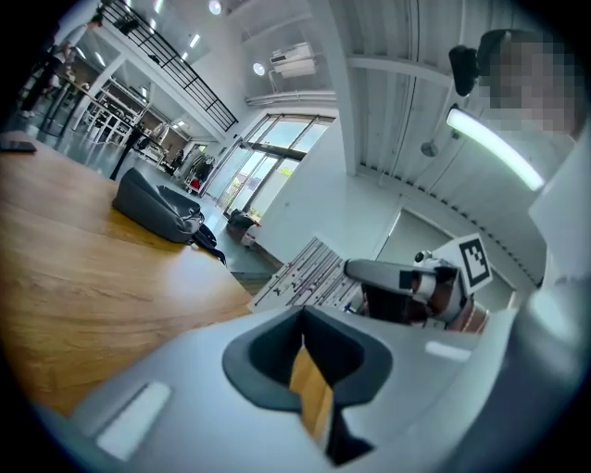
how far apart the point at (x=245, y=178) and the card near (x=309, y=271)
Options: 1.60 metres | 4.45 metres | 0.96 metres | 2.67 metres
4.45 metres

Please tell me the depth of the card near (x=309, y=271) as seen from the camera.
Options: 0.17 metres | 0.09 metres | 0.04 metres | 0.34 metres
0.17 metres

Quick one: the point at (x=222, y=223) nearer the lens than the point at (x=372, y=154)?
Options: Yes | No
No

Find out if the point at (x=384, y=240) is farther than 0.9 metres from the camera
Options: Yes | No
Yes

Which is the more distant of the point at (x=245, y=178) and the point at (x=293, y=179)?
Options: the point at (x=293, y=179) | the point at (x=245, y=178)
the point at (x=245, y=178)

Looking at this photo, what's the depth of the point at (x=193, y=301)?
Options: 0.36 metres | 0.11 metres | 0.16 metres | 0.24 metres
0.24 metres

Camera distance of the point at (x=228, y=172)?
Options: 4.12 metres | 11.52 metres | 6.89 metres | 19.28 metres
4.12 metres

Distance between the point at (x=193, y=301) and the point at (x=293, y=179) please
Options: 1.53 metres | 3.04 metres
3.04 metres

